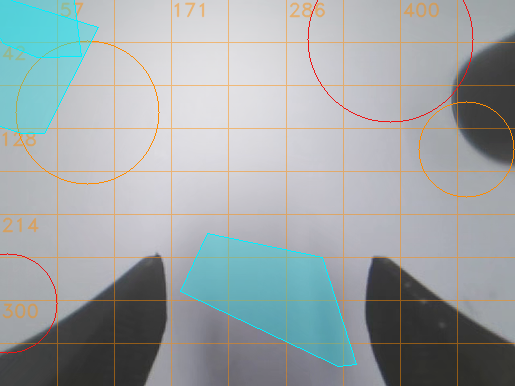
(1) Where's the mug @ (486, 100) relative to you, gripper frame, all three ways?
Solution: 0.141 m to the right, 0.033 m up and 0.155 m forward
